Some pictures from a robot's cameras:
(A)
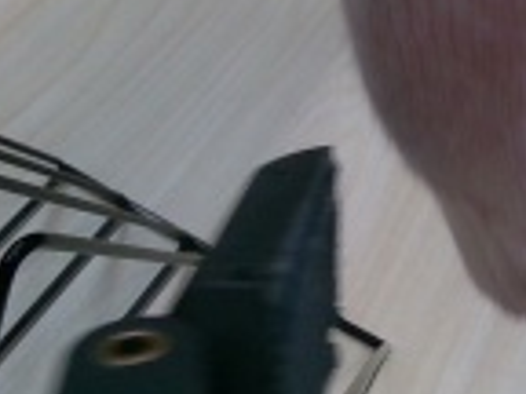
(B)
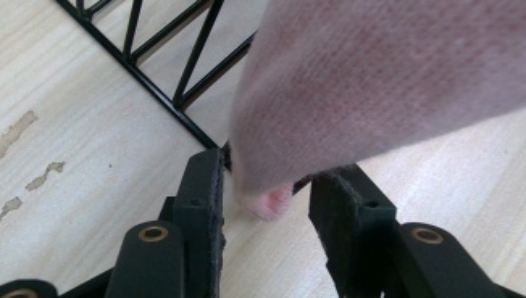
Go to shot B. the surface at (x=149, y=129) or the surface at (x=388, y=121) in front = the surface at (x=388, y=121)
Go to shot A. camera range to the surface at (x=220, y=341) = 8 cm
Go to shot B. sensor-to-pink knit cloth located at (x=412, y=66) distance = 5 cm
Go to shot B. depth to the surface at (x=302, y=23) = 6 cm
